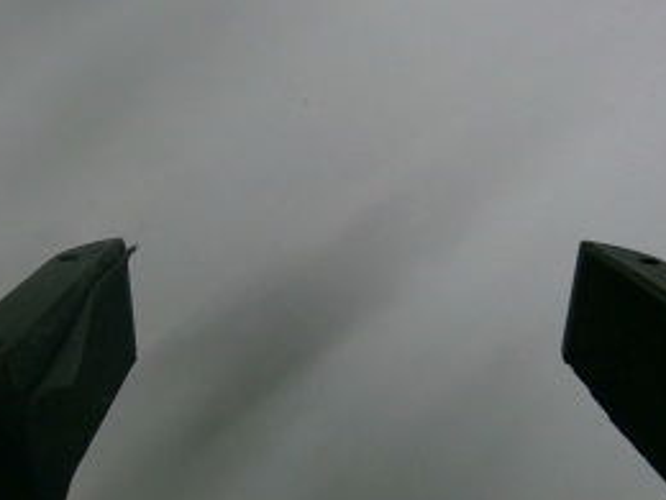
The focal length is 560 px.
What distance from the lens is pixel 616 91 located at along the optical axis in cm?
15.5

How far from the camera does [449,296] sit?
15.1 cm

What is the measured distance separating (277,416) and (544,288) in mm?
80

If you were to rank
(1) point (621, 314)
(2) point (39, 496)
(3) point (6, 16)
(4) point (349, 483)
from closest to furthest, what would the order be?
(2) point (39, 496) < (1) point (621, 314) < (3) point (6, 16) < (4) point (349, 483)

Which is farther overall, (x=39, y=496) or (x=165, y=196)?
(x=165, y=196)

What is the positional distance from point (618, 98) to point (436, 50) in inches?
2.09

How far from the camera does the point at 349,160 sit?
143mm

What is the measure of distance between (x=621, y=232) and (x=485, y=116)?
0.051m

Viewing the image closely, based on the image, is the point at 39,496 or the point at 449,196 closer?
the point at 39,496

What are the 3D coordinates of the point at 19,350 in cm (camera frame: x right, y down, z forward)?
(-3.6, 1.1, 6.1)

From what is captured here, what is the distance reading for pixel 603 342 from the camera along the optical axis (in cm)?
9.0

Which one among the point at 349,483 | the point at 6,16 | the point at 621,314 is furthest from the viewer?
the point at 349,483

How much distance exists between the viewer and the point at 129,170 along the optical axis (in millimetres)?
134

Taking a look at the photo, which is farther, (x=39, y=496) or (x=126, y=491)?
(x=126, y=491)

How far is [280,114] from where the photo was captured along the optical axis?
139 mm

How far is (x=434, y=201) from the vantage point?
0.148 m

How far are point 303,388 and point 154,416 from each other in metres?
0.038

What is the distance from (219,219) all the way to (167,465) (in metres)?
0.064

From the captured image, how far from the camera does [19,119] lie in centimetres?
12.8

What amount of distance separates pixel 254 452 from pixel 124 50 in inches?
4.18

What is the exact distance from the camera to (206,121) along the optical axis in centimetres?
13.6

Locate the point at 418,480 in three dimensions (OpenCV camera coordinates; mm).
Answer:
(23, 62, 152)

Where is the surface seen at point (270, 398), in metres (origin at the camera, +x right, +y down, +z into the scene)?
(-0.016, 0.038, 0.143)
